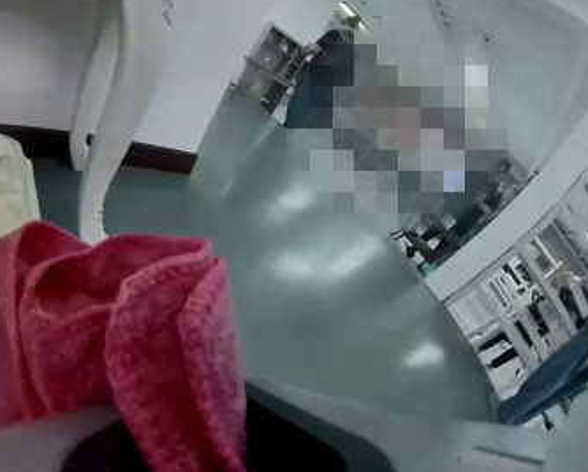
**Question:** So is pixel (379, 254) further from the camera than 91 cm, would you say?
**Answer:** yes

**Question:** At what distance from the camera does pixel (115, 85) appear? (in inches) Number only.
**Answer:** 11.9

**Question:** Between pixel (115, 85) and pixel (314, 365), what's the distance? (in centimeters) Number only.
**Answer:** 90.1

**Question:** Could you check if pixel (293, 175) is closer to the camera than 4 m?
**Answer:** yes

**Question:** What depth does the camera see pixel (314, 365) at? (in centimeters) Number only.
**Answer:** 83.2

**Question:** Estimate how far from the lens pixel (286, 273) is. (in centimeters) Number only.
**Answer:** 108.0

